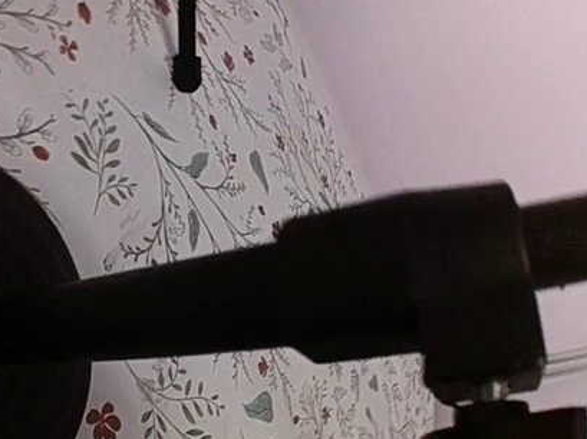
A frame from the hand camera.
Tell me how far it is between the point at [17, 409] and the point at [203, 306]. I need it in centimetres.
about 9.8 cm
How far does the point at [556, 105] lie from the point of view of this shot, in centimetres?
about 50.8 cm
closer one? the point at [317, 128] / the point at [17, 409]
the point at [17, 409]
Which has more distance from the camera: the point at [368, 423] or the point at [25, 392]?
the point at [368, 423]
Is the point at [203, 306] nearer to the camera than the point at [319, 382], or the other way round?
the point at [203, 306]
